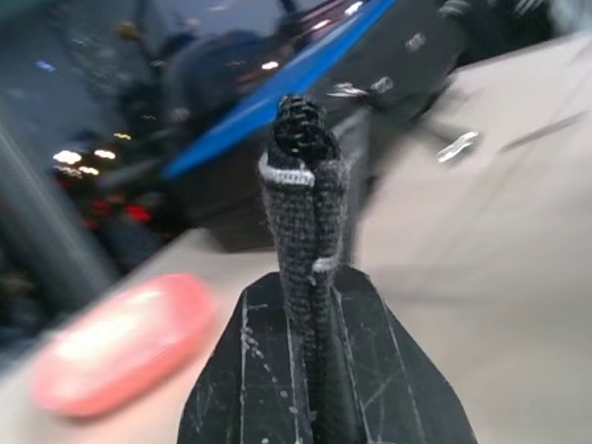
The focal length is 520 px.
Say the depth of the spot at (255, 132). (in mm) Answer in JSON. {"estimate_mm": 421}
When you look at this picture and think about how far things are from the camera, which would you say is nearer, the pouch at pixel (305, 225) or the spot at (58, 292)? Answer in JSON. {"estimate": "pouch at pixel (305, 225)"}
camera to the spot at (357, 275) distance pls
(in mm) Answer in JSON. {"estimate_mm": 78}
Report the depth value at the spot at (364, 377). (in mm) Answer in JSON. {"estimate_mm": 62}
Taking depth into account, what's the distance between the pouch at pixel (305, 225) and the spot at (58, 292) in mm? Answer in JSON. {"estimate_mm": 851}
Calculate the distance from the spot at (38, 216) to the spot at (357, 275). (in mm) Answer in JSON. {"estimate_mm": 795}
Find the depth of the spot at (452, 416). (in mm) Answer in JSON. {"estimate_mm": 61}
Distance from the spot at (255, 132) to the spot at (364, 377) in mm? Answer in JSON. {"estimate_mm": 371}
